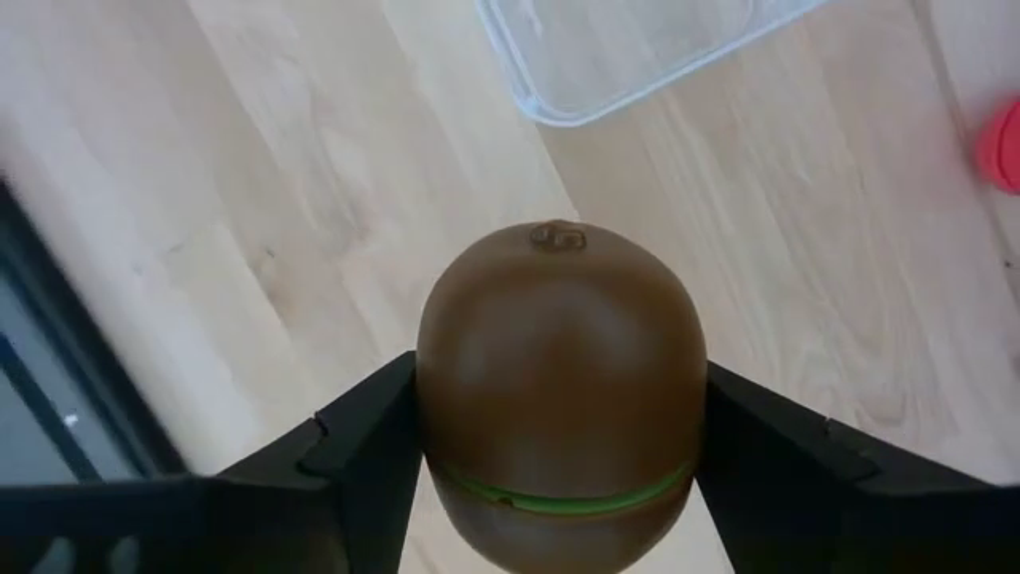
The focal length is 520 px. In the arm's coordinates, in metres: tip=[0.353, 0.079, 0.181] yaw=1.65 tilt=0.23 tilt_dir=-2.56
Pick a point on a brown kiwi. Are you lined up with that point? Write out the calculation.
Brown kiwi: pixel (560, 375)
Where the gripper would land: (561, 382)
Error right in the picture: about 0.001 m
Error up in the picture: about 0.012 m
Picture right, in the arm's axes = (cos(yaw), sin(yaw)) = (cos(1.65), sin(1.65)) = (-0.079, 0.997)
Picture up, in the arm's axes = (-sin(yaw), cos(yaw)) = (-0.997, -0.079)
Move = error right * picture right + error up * picture up = 0.001 * (-0.079, 0.997) + 0.012 * (-0.997, -0.079) = (-0.012, 0.000) m
New position = tip + move = (0.353, 0.079) + (-0.012, 0.000) = (0.341, 0.079) m
Length of the move = sqrt((-0.012)^2 + 0.000^2) = 0.012 m
Lined up (within 0.02 m)? 0.012 < 0.02, so yes
